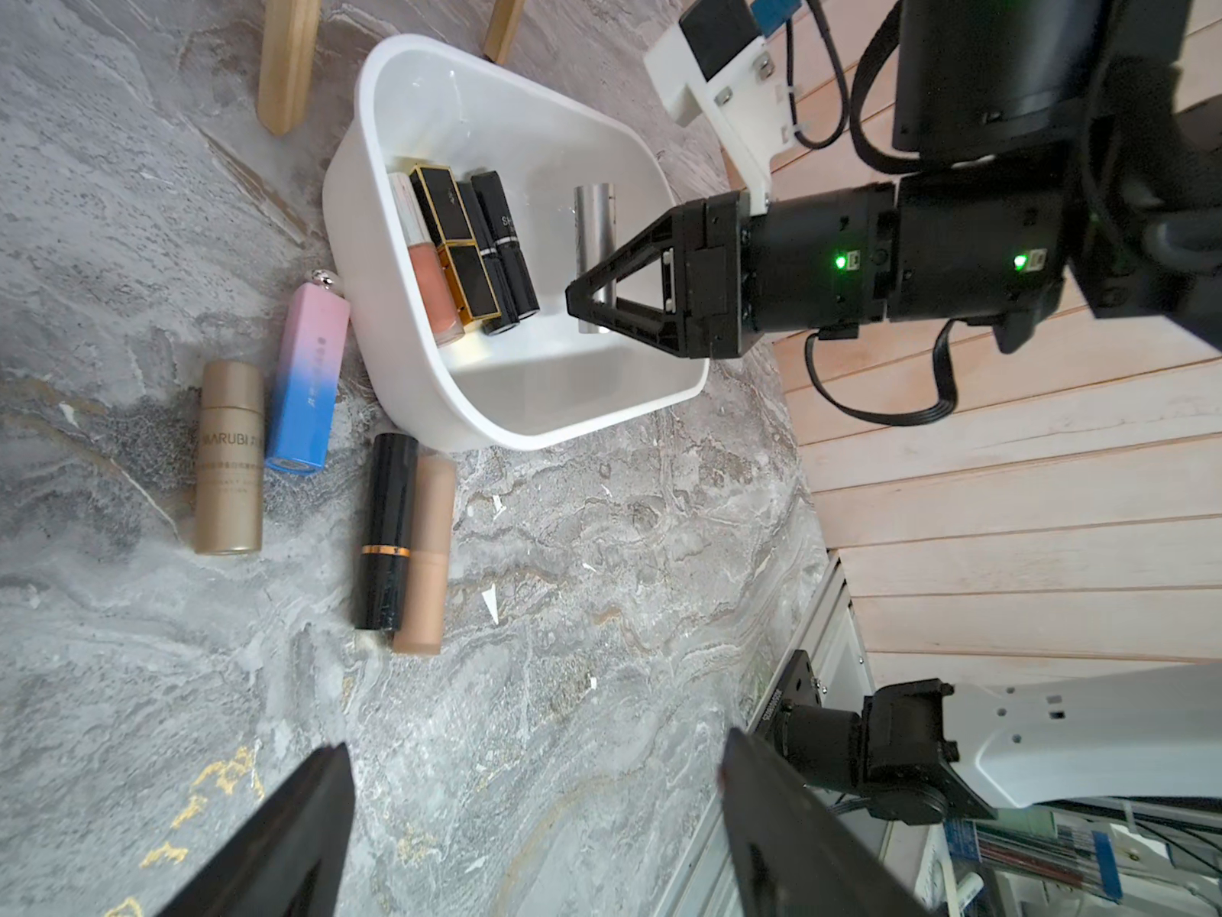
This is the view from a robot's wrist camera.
Query: Would a gripper moving from the tan tube seen at (425, 555) to the gold tube seen at (229, 455) need to go rightward in the frame?
Result: no
Query: Does the pink-and-blue tube seen at (305, 387) lie within pixel columns 0 to width / 2?
Result: yes
Query: If you tore the picture into two strips with a vertical tear separating the gold tube seen at (229, 455) from the tan tube seen at (425, 555), which strip would the gold tube seen at (229, 455) be on, the left or right strip?
Result: left
Query: What sign is the black tube seen at (387, 531)'s horizontal offset from centre if rightward counts as positive, positive or negative?
Result: negative
Query: If this photo were printed on thin paper and viewed from the printed side, on which side would the pink-and-blue tube seen at (305, 387) be: left or right?
Result: left
Query: For a narrow frame that holds only half the photo, left or right, which half should go in so the black tube seen at (387, 531) is included?
Result: left
